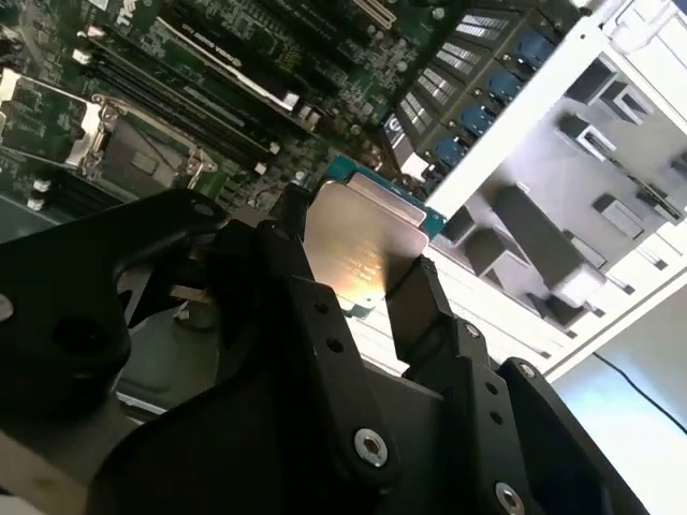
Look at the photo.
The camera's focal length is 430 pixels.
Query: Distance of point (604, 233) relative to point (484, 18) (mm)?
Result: Estimated: 266 millimeters.
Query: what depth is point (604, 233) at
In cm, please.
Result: That's 41.5 centimeters.
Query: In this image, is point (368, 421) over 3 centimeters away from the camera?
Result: yes
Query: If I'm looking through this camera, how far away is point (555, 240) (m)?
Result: 0.307 meters, roughly.
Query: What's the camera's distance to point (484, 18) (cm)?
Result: Somewhere near 25.3 centimeters.
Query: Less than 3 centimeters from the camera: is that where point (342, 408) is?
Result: no
